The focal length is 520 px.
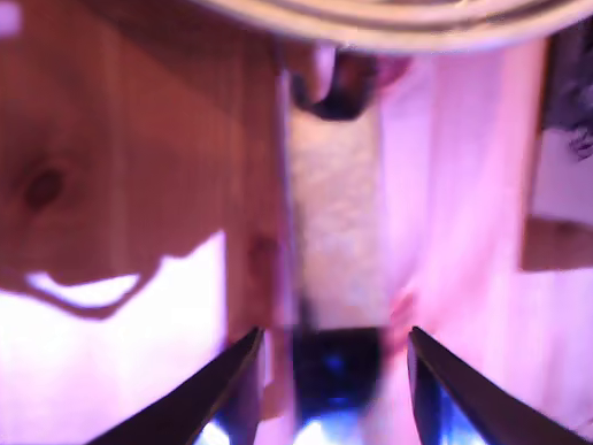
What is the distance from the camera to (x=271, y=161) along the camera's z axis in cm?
23.3

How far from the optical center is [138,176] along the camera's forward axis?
21.6 centimetres

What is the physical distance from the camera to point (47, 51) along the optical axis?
0.200 m

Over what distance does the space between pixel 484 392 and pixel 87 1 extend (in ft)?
0.628

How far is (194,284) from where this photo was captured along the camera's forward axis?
23.1 cm

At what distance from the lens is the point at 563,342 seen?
313 mm

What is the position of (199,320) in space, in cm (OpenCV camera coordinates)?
(-4.3, 4.3, 23.4)

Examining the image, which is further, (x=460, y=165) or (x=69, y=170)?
(x=460, y=165)

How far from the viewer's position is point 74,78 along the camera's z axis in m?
0.204

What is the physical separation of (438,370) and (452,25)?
2.96 inches

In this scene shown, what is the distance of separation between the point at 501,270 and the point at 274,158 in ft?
0.483

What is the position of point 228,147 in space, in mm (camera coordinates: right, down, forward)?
(-29, -32, 226)

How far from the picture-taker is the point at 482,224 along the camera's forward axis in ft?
0.910

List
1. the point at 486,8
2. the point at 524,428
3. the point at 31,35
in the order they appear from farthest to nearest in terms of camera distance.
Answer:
the point at 31,35, the point at 486,8, the point at 524,428

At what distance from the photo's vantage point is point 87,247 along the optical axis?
0.703 feet

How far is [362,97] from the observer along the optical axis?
0.137m

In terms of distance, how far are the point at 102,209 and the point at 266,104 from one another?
8.0 centimetres

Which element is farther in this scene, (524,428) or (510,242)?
(510,242)

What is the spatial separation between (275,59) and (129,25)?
2.29 inches

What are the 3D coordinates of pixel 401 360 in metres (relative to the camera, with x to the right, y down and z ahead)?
(0.056, 0.074, 0.274)

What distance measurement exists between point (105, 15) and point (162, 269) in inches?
3.99

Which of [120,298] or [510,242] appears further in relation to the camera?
[510,242]

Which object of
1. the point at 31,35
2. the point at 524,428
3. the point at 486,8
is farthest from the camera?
the point at 31,35
